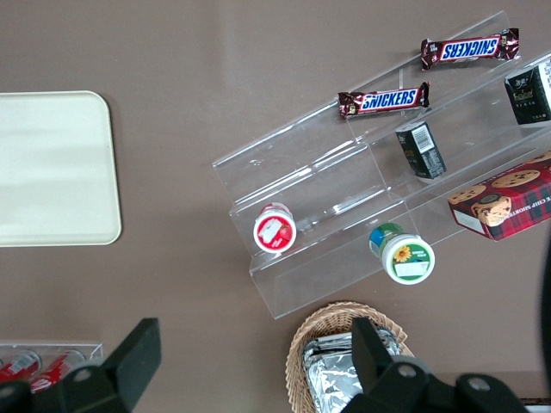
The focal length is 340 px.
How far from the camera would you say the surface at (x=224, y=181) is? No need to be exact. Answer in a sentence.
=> It's roughly 0.56m from the lens.
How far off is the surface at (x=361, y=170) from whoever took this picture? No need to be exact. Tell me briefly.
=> Roughly 0.56m from the viewpoint.
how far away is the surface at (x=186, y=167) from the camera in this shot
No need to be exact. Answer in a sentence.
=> Its depth is about 0.56m.
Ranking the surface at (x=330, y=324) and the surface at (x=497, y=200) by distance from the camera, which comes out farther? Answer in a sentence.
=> The surface at (x=330, y=324) lies farther out.
